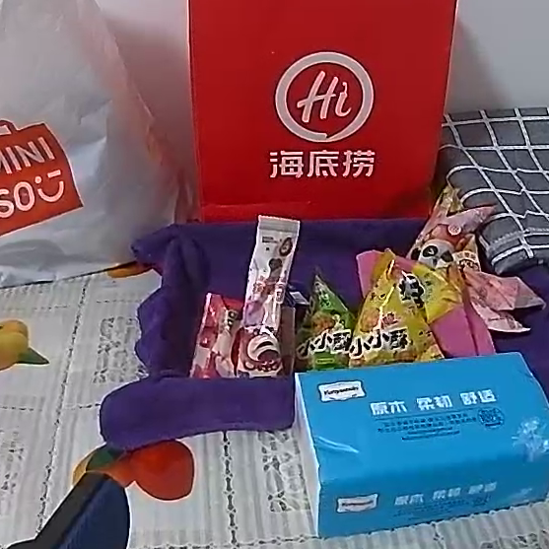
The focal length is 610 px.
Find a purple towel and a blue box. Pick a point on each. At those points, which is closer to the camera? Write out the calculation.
Purple towel: pixel (198, 258), depth ≈ 52.7 cm
Blue box: pixel (450, 437), depth ≈ 34.0 cm
Comparison: 34.0 < 52.7
Closer: blue box
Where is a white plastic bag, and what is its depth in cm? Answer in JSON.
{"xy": [18, 129], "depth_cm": 41.7}
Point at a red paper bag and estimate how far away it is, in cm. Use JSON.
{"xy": [318, 58], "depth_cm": 47.6}
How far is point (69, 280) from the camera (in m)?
0.528
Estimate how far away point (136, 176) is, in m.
0.498
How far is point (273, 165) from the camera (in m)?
0.535
